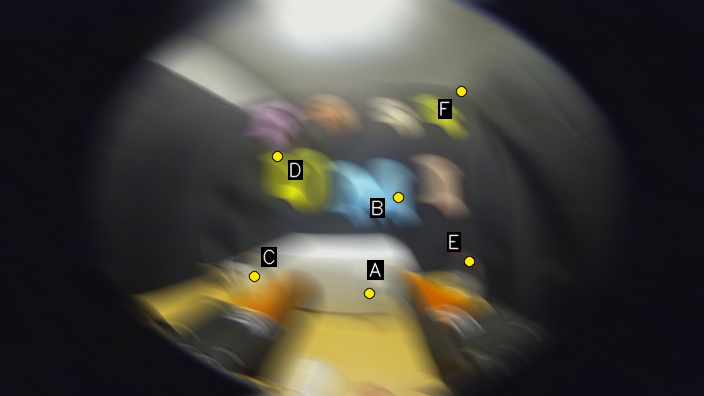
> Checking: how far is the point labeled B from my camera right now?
~879 millimeters
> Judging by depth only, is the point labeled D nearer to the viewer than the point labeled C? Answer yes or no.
No
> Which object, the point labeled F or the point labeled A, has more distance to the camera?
The point labeled F
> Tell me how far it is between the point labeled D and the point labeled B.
~778 millimeters
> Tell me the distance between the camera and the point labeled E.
~434 millimeters
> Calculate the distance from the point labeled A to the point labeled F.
~1446 millimeters
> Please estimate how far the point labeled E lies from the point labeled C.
~665 millimeters
